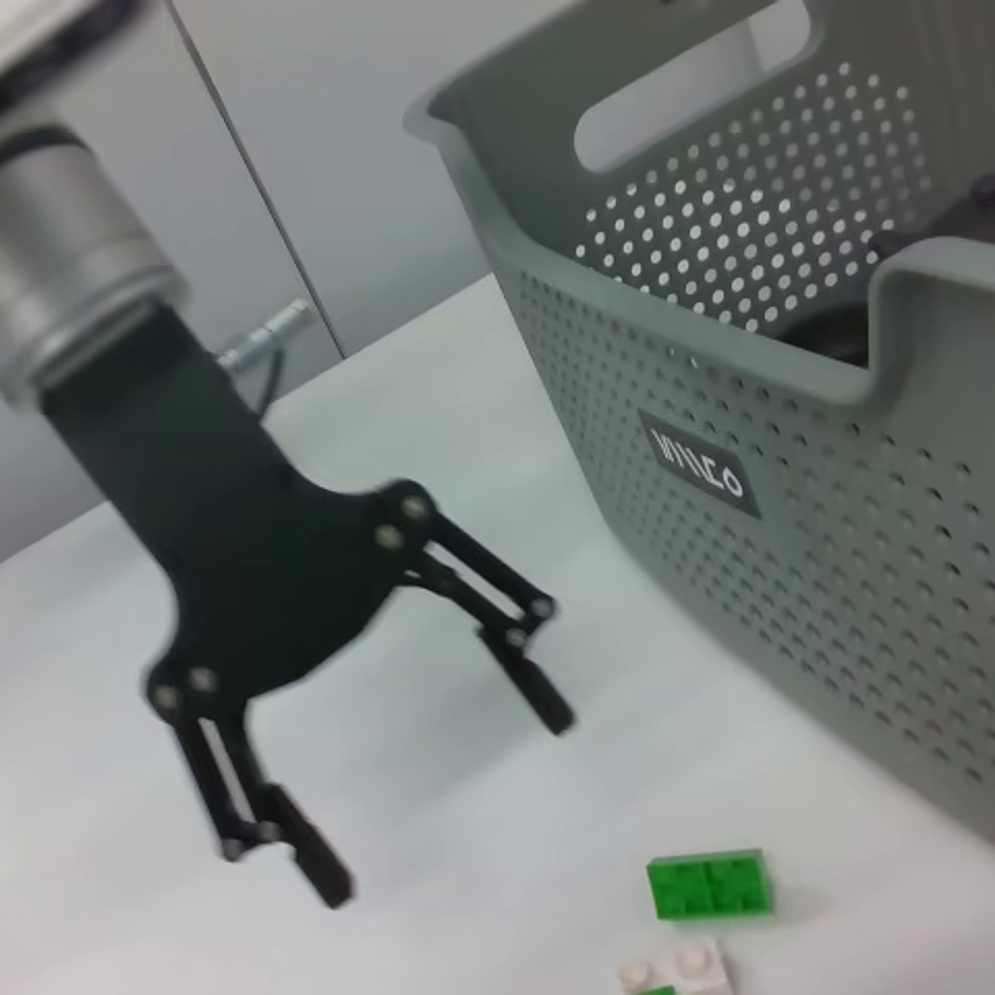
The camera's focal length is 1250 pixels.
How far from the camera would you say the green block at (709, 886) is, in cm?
36.0
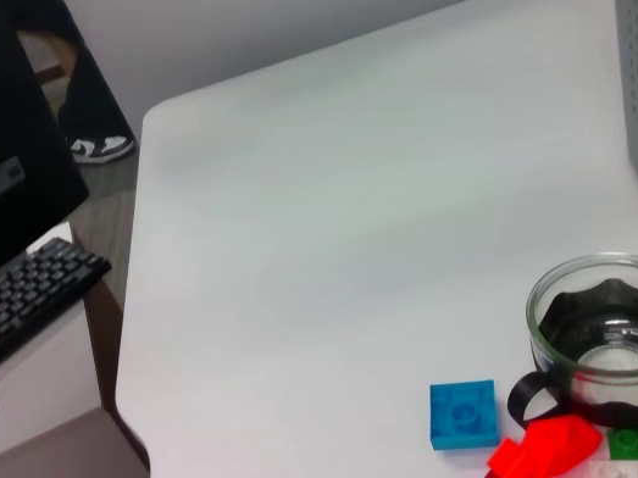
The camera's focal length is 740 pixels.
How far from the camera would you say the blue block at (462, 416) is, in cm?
35.5
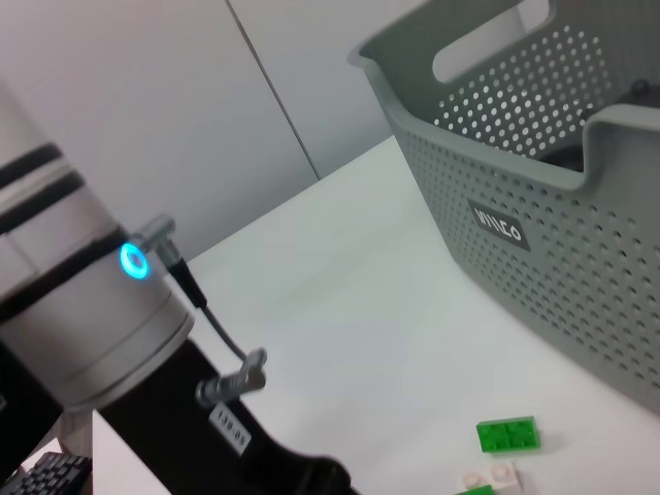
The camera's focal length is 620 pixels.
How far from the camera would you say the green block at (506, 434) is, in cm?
35.8
